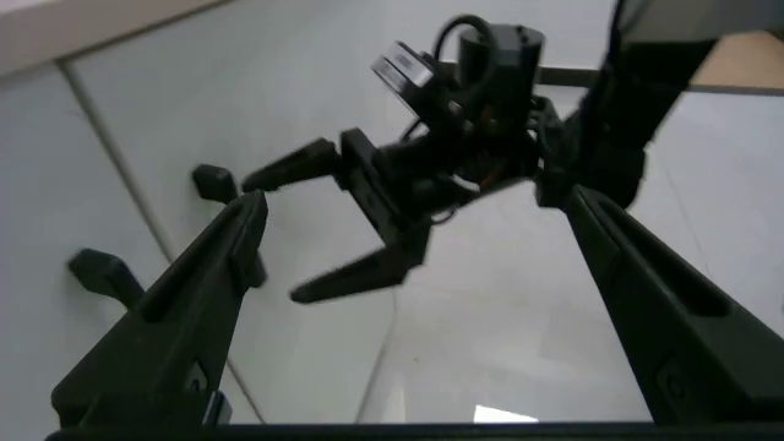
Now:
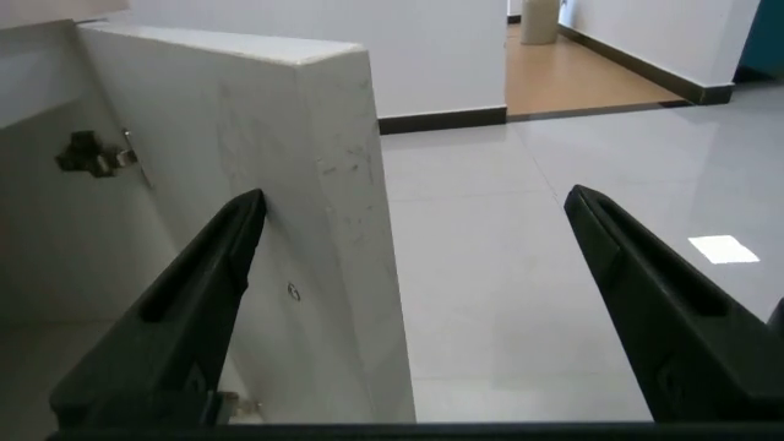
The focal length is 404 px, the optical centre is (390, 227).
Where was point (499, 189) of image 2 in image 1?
hidden
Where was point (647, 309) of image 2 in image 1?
on the gripper
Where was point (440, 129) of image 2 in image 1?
[560, 83]
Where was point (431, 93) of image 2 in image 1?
[561, 44]
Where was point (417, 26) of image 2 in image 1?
out of view
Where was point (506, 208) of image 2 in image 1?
hidden
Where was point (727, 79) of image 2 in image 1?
out of view
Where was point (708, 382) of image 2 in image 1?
on the gripper
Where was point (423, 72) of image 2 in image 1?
[557, 21]
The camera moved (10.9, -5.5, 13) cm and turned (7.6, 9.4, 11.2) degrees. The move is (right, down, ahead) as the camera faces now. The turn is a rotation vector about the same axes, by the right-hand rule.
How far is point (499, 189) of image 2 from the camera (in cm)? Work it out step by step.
In image 1: hidden, so can't triangulate
Depth ≈ 134.3 cm
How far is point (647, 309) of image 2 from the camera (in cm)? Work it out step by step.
In image 1: it moves with the camera, so can't triangulate
Depth ≈ 8.9 cm
